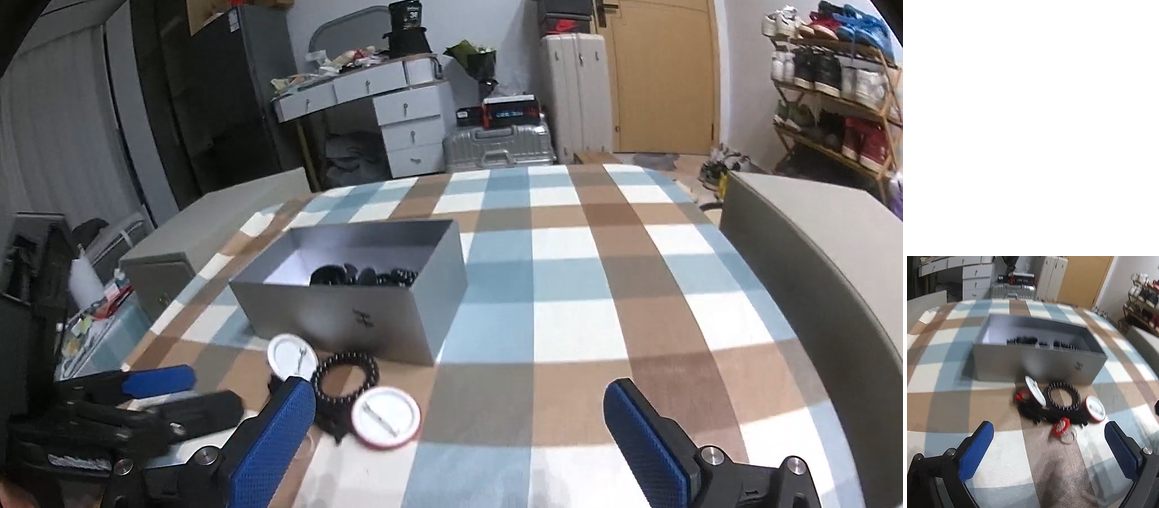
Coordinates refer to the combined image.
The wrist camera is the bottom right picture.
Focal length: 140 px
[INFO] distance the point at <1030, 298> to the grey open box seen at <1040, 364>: 53.5 in
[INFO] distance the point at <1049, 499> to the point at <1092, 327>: 18.0 in
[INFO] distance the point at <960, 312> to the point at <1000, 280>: 45.9 in
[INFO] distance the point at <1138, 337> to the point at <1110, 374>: 12.4 in
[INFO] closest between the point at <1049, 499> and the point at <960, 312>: the point at <1049, 499>
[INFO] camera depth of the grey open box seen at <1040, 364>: 6.9 in
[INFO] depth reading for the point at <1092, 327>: 15.7 in
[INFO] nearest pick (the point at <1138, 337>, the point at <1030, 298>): the point at <1138, 337>
